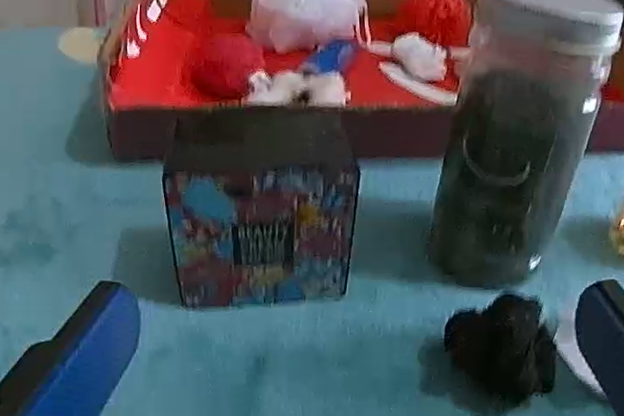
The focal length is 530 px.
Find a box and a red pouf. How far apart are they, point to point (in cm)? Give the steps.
Box: pixel (261, 191), depth ≈ 17.8 cm
Red pouf: pixel (227, 59), depth ≈ 34.4 cm
Difference in the image plane ≈ 8.8 cm
Depth difference = 34.4 - 17.8 = 16.6 cm
Straight-line distance = √(difference in the image plane² + depth difference²) = √(8.8² + 16.6²) = 18.8 cm
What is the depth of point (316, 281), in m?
0.20
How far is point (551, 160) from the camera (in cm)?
19.2
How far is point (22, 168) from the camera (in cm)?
26.1
